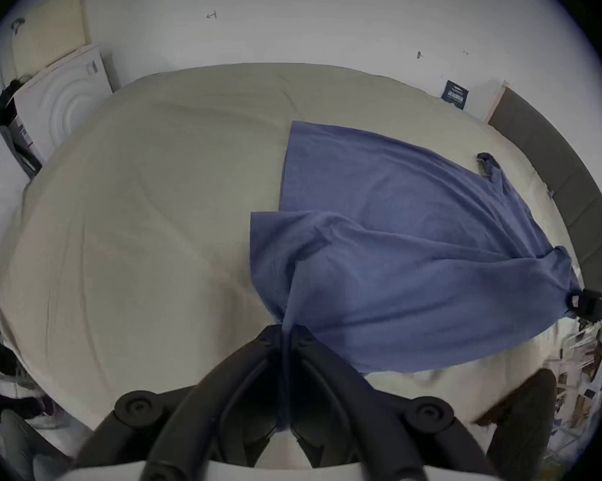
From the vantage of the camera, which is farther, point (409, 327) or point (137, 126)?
point (137, 126)

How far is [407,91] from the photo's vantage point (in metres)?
0.610

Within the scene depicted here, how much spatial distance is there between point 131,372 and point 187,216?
176mm

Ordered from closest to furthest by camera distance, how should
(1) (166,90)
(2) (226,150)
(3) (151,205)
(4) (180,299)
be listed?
(4) (180,299) → (3) (151,205) → (2) (226,150) → (1) (166,90)

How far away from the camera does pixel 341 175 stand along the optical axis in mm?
249

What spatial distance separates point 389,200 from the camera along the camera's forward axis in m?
0.242

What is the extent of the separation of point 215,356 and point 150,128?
1.382 ft

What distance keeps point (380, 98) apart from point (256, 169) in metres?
0.477

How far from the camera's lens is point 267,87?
0.411 meters

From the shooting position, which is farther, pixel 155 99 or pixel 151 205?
pixel 155 99

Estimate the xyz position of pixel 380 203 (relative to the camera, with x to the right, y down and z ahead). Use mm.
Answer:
(99, -45, 237)

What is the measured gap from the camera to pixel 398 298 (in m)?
0.183

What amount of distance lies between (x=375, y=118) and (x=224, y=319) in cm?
44.0

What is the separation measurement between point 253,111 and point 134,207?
26.3cm

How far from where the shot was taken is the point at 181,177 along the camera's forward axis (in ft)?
0.740

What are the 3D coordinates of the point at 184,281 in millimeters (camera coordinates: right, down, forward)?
(-107, 38, 165)

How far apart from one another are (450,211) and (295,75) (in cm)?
59.5

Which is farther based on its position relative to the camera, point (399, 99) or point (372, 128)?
point (399, 99)

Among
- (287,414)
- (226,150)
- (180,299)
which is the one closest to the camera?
(287,414)

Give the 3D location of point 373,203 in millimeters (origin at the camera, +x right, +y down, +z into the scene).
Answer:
(89, -45, 236)

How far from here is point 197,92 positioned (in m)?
0.389

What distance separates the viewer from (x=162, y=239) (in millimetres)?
183

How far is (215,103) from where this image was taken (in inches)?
13.46
